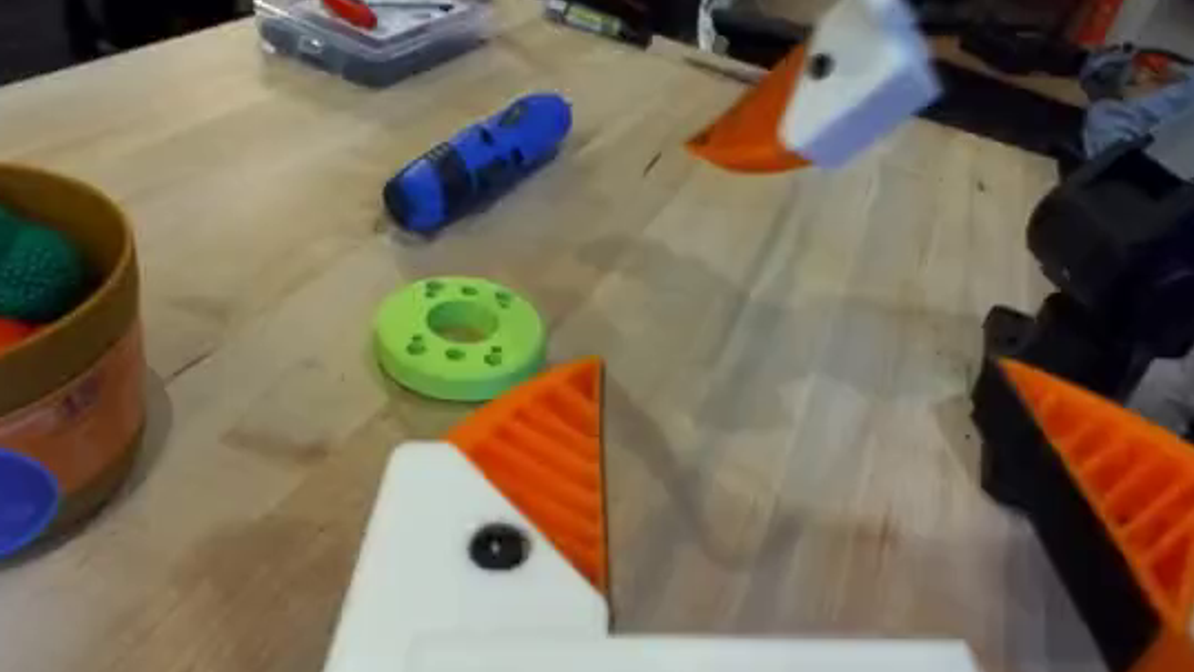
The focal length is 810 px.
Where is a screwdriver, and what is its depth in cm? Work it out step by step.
Pixel: (473, 163)
Edge pixels: (462, 132), (500, 194)
Apparent span = √((500 - 462)² + (194 - 132)²) = 73 px
Physical span ≈ 4.9 cm
Depth = focal length × physical span / apparent span = 810 × 4.9 / 73 = 54.4 cm
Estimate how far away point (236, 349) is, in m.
0.409
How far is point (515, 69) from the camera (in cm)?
79.2
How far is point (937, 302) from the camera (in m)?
0.580
